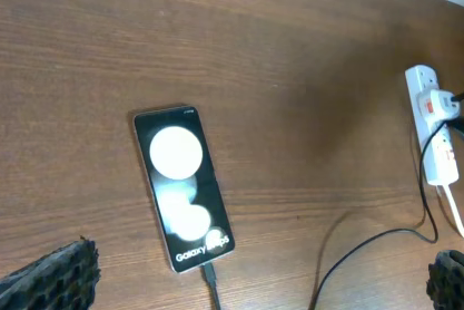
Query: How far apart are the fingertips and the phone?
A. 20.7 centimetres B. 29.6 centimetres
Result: B
